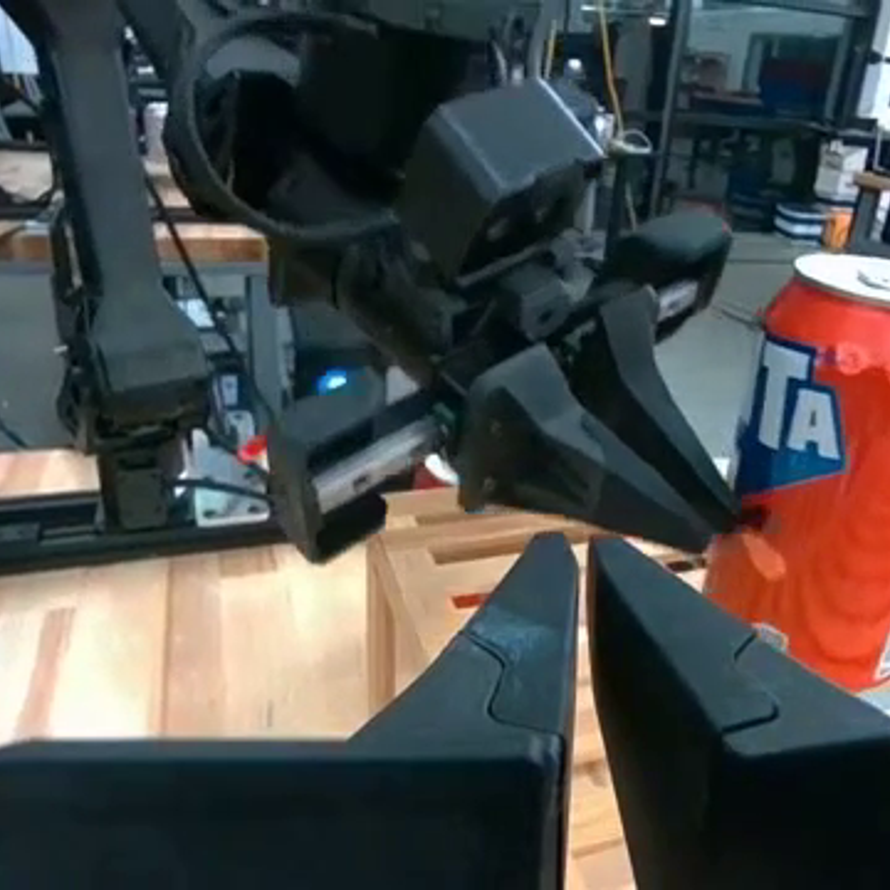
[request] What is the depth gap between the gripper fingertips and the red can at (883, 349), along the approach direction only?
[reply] About 10.3 cm
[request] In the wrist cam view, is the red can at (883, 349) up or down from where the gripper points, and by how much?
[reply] 0.5 cm up
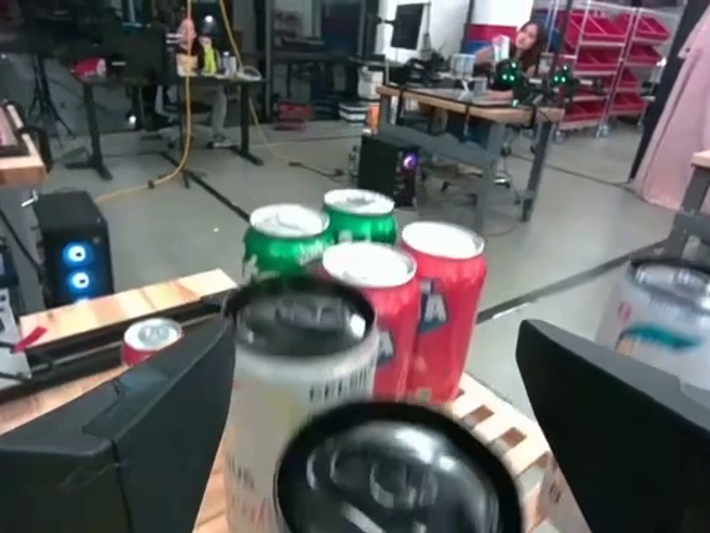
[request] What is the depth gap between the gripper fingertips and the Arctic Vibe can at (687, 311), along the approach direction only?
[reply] About 7.7 cm
